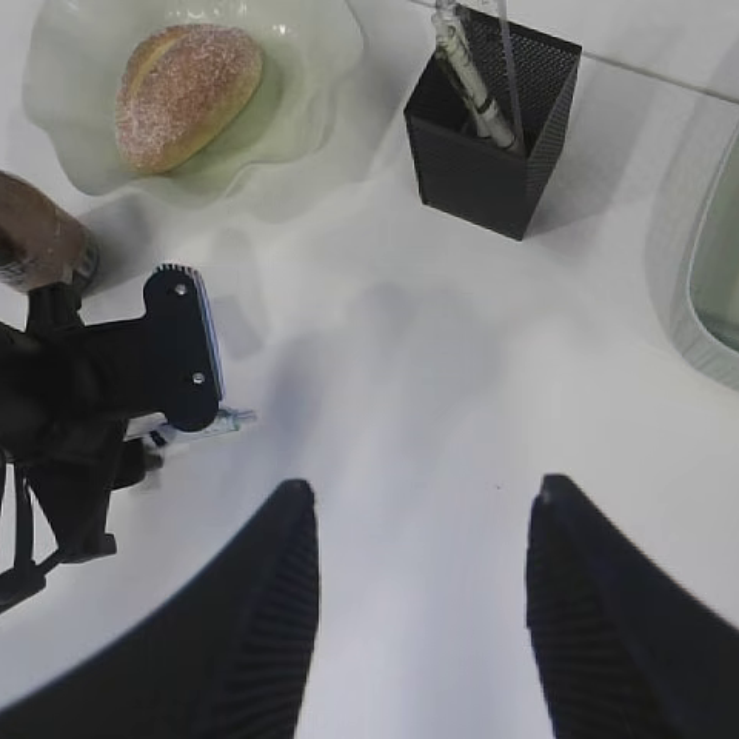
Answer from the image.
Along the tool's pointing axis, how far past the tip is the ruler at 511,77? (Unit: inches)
approx. 13.8 in

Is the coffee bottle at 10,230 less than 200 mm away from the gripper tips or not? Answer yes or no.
no

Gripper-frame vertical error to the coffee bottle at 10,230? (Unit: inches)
down 1.8 in

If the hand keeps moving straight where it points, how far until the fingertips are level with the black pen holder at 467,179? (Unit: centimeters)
approx. 33.2 cm

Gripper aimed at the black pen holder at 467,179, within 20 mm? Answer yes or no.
no

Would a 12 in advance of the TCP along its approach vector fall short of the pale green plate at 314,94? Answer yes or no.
yes

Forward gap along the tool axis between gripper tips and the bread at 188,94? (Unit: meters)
approx. 0.393 m

